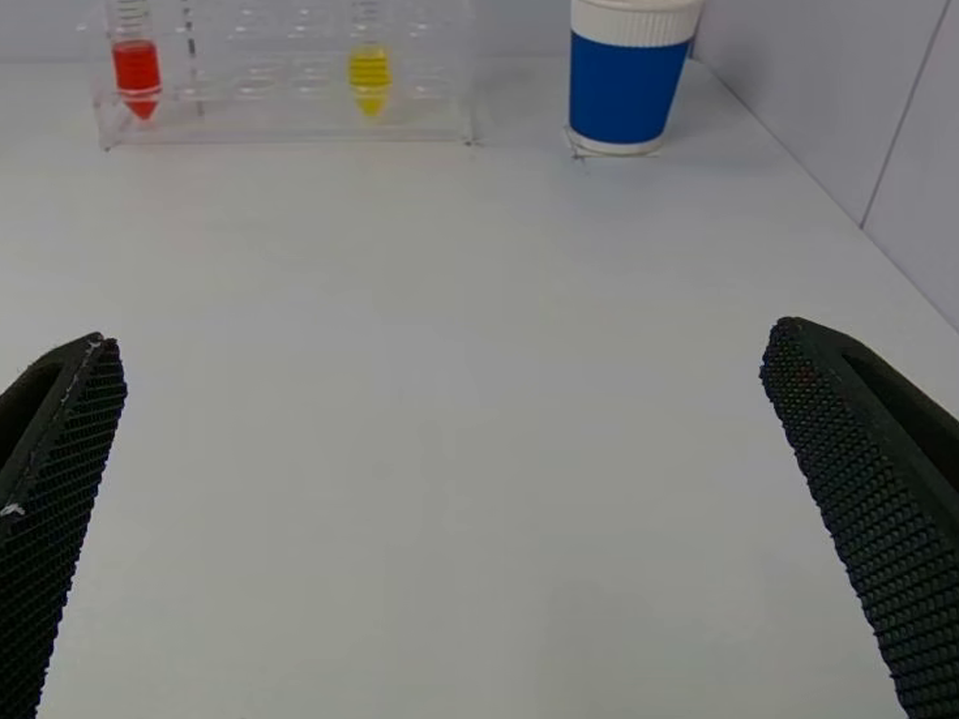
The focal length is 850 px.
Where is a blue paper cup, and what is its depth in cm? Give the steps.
Location: (636, 9)
Endpoints: (570, 62), (682, 64)
Apparent size = √((682 - 570)² + (64 - 62)²) = 112 px
Real size ≈ 6.2 cm
Depth = focal length × real size / apparent size = 850 × 6.2 / 112 = 47.1 cm
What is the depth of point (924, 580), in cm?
8.7
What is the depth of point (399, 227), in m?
0.45
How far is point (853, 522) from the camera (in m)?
0.10
